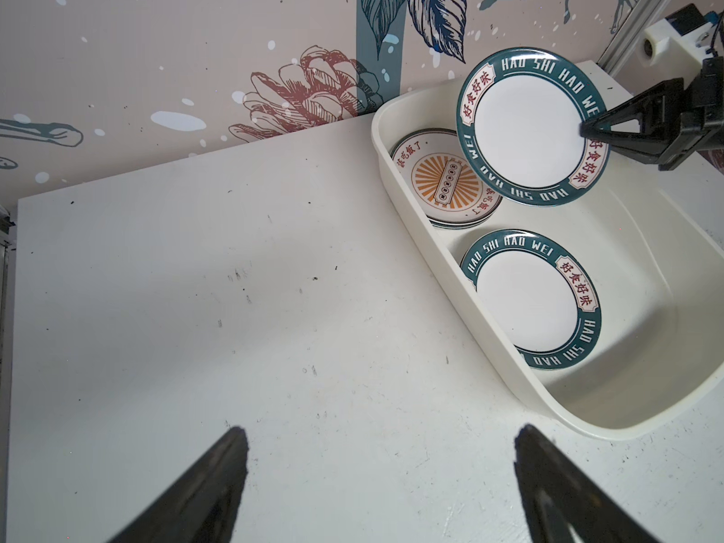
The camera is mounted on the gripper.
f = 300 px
Which has the lower depth value, the spot at pixel column 81, row 125 or the spot at pixel column 338, row 407?
Options: the spot at pixel column 338, row 407 | the spot at pixel column 81, row 125
the spot at pixel column 338, row 407
The spot at pixel column 381, row 349 is how far from the camera?
Options: 36.8 centimeters | 18.6 centimeters
36.8 centimeters
Depth reading at the spot at pixel column 302, row 26?
Options: 21.5 centimeters | 82.3 centimeters | 42.1 centimeters
42.1 centimeters
How distant is the spot at pixel column 381, row 349 from the spot at pixel column 359, row 303?
Options: 13.4 centimeters | 6.1 centimeters
6.1 centimeters
Depth to the spot at pixel column 359, row 303, please.
Options: 39.2 centimeters | 9.6 centimeters | 19.4 centimeters
39.2 centimeters
